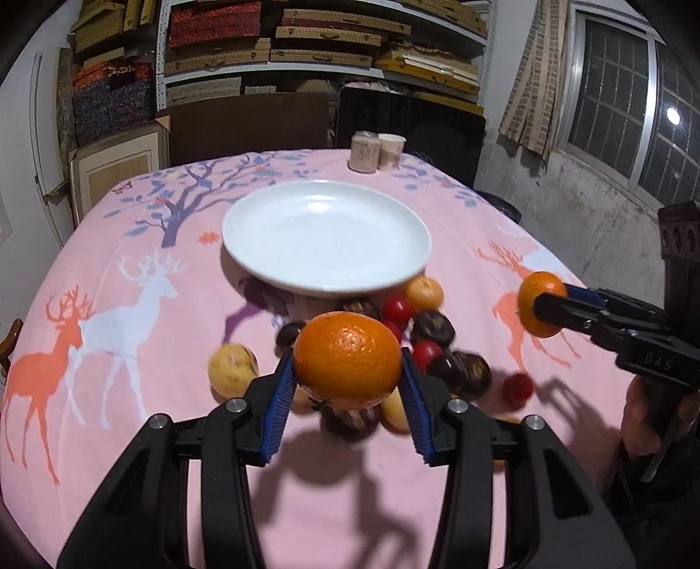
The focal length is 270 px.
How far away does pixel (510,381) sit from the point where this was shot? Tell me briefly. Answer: Pixel (510,381) sits 7.6 in from the camera.
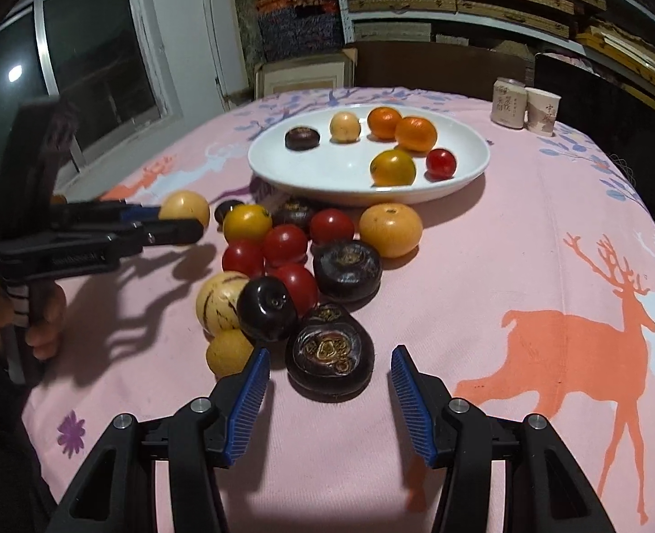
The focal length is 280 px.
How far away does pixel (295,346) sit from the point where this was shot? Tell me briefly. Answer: Pixel (295,346) sits 5.0 in from the camera.
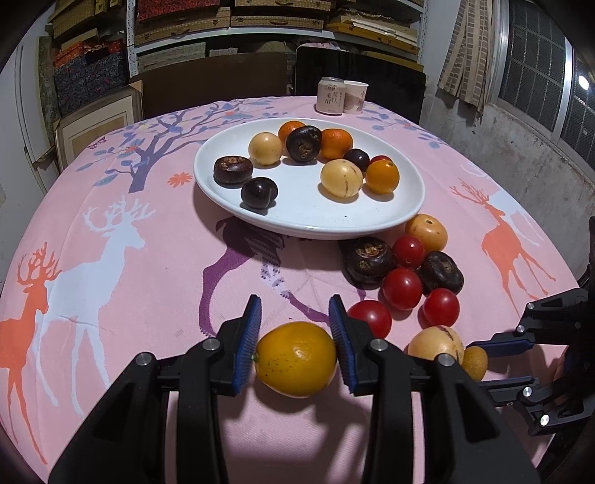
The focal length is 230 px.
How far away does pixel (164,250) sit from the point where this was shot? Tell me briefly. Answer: Pixel (164,250) sits 6.9 in from the camera.
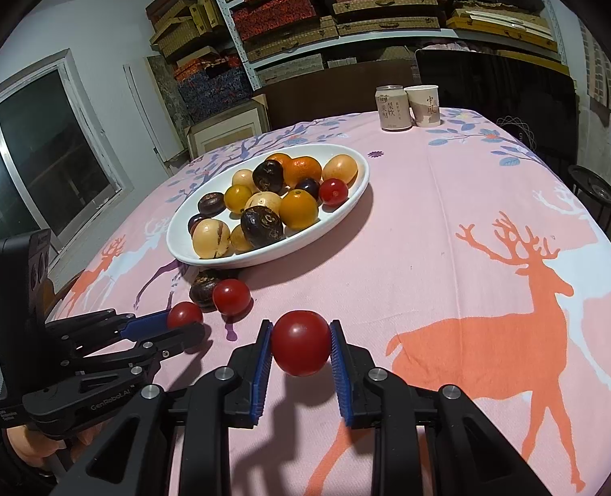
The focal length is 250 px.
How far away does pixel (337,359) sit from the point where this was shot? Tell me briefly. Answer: Pixel (337,359) sits 3.5 in from the camera.
